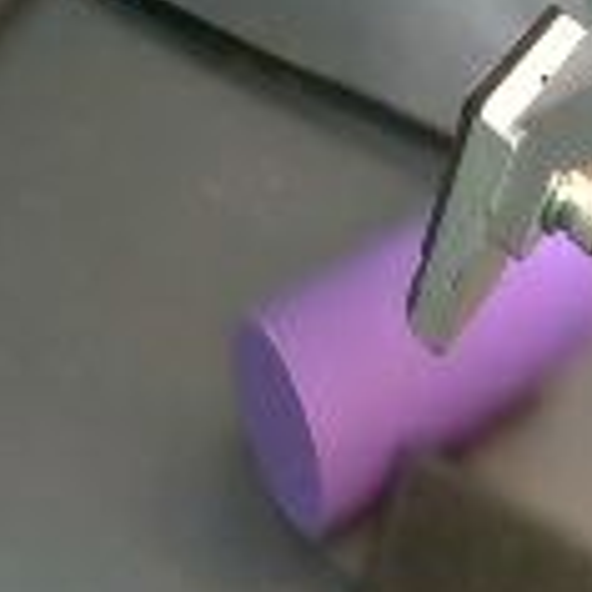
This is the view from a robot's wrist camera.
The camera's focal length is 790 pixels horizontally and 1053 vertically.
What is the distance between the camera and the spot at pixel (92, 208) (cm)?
Estimated at 28.3cm.
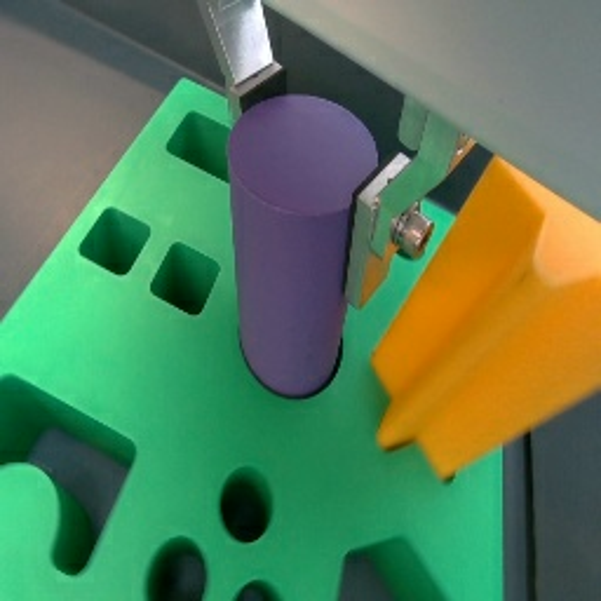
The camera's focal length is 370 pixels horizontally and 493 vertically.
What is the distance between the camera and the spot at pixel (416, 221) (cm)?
Estimated at 10.7cm.
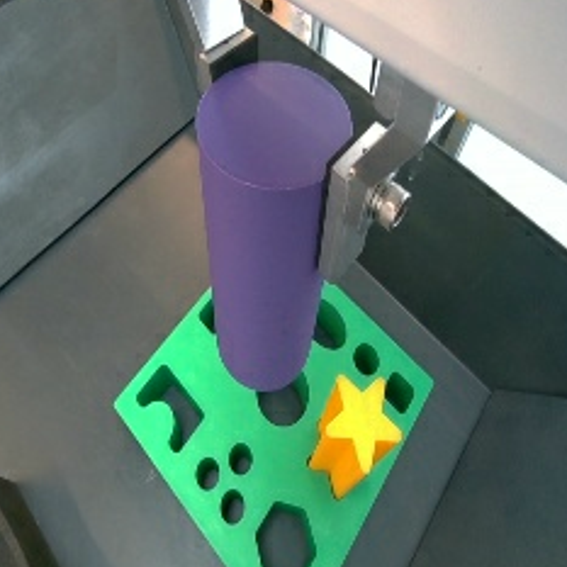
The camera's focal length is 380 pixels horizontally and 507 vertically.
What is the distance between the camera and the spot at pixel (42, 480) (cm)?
Estimated at 38.0cm.
